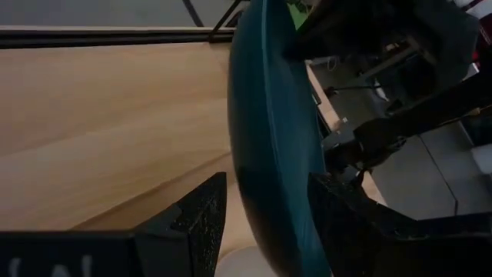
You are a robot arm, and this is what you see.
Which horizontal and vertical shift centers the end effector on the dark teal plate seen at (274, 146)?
Right by 0.001 m, up by 0.017 m.
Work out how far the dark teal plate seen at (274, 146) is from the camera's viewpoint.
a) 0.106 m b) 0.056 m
a
